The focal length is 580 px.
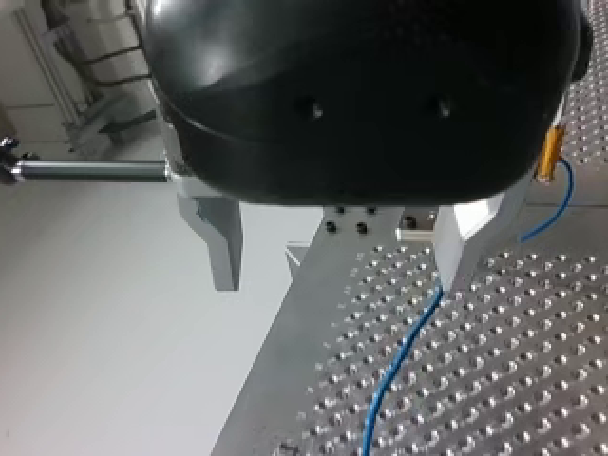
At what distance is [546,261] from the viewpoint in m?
0.44

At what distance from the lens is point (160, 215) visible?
1952 millimetres

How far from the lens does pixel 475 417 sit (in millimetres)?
349

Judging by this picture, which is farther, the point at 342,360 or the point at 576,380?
the point at 342,360

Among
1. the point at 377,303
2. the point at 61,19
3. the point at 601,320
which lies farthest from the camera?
the point at 61,19

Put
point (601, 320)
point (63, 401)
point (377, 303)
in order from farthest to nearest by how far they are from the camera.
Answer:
point (63, 401), point (377, 303), point (601, 320)

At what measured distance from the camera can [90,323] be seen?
1.57 meters

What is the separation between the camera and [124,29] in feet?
7.21

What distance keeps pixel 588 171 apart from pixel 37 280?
1688 millimetres

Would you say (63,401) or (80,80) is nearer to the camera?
(63,401)

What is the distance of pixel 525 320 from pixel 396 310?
0.294ft

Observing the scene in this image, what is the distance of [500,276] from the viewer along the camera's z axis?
1.436ft

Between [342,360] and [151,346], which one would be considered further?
[151,346]

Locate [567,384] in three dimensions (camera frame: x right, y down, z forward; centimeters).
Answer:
(16.0, 9.5, 35.3)

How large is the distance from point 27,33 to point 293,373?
6.547 feet

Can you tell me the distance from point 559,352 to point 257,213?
150.4 centimetres

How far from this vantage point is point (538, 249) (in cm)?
45.3

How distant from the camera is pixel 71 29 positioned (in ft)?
7.12

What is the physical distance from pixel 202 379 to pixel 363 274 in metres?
0.97

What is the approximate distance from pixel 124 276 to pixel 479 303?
146.2 centimetres

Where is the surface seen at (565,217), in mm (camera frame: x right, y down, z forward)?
(214, -8, 479)

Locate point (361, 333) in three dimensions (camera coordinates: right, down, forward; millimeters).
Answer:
(42, 77, 419)

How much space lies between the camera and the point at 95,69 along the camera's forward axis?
7.524 feet
